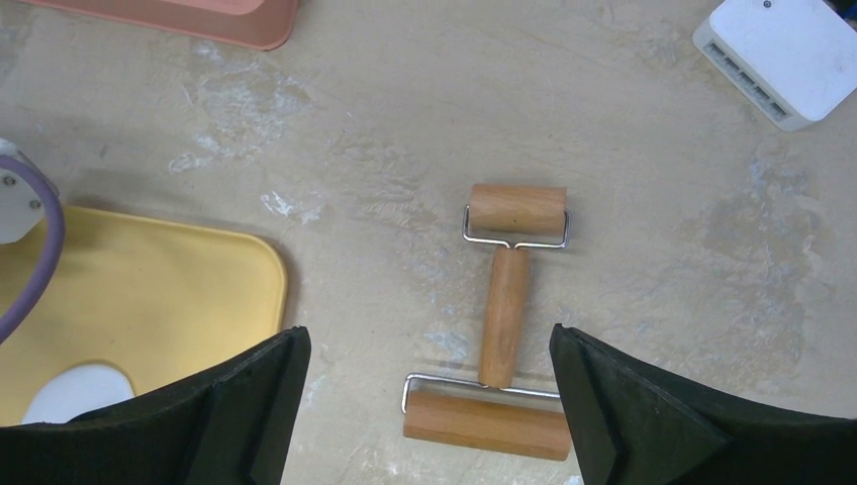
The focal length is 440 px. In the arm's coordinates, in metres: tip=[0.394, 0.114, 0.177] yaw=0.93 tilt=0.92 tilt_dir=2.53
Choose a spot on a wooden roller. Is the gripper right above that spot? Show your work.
Wooden roller: pixel (459, 421)
Going straight down, the gripper lands at: (441, 310)
Offset right in the image: about 0.012 m
Offset up in the image: about -0.070 m
Image right, in the arm's axes = (cos(yaw), sin(yaw)) = (cos(0.93), sin(0.93)) = (0.598, 0.802)
Image up, in the arm's axes = (-sin(yaw), cos(yaw)) = (-0.802, 0.598)
Move = offset right * image right + offset up * image up = 0.012 * (0.598, 0.802) + (-0.070) * (-0.802, 0.598) = (0.063, -0.032) m
New position = tip + move = (0.394, 0.114) + (0.063, -0.032) = (0.457, 0.082) m
Length of the move = sqrt(0.063^2 + (-0.032)^2) = 0.071 m
Lined up (within 0.02 m)? 0.071 >= 0.02, so no
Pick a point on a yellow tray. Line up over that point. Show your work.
Yellow tray: pixel (162, 300)
Going straight down, the gripper lands at: (441, 310)
Offset right in the image: about -0.200 m
Offset up in the image: about 0.006 m
Image right, in the arm's axes = (cos(yaw), sin(yaw)) = (cos(0.93), sin(0.93)) = (0.598, 0.802)
Image up, in the arm's axes = (-sin(yaw), cos(yaw)) = (-0.802, 0.598)
Move = offset right * image right + offset up * image up = -0.200 * (0.598, 0.802) + 0.006 * (-0.802, 0.598) = (-0.124, -0.157) m
New position = tip + move = (0.394, 0.114) + (-0.124, -0.157) = (0.270, -0.043) m
Length of the move = sqrt((-0.124)^2 + (-0.157)^2) = 0.200 m
Lined up before moving (within 0.02 m)? 0.200 >= 0.02, so no
